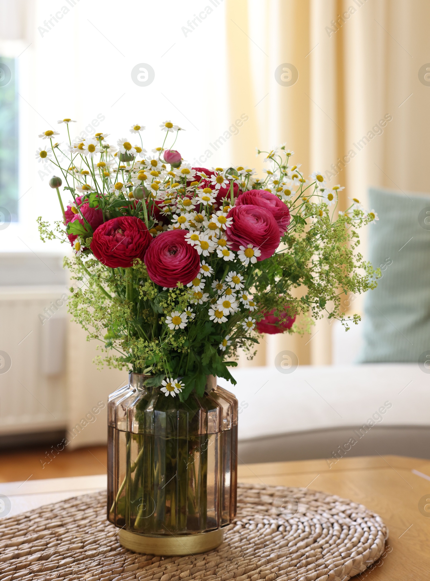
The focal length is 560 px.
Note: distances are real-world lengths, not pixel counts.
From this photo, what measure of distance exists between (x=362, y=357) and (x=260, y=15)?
5.04 ft

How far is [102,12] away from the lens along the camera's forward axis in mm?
2336

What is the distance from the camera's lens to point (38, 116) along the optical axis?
2408 mm

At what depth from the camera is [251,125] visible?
2.43 metres

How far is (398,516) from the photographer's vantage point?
0.80 metres

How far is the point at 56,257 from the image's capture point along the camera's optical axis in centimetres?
238

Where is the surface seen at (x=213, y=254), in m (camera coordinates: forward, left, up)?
(0.60, 0.00, 0.04)

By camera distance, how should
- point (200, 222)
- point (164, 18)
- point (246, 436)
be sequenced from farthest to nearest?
point (164, 18) > point (246, 436) > point (200, 222)

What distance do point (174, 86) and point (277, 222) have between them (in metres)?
1.98

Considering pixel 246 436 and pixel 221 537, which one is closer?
pixel 221 537

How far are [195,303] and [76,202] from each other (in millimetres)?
176

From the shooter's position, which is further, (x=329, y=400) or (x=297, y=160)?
(x=297, y=160)

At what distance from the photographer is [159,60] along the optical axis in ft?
7.76

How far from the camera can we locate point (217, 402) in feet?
2.15

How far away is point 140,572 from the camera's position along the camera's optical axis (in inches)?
24.5

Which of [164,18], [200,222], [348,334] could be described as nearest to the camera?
[200,222]

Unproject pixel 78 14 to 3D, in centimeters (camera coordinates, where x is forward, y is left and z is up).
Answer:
(233, 57, 115)

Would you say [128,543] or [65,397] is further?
[65,397]

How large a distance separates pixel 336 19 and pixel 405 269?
1.29 metres

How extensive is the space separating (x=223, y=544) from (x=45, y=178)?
207 cm

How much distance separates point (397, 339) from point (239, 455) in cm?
68

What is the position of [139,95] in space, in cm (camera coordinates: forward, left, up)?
(236, 32, 82)

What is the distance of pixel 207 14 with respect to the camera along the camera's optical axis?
7.79ft
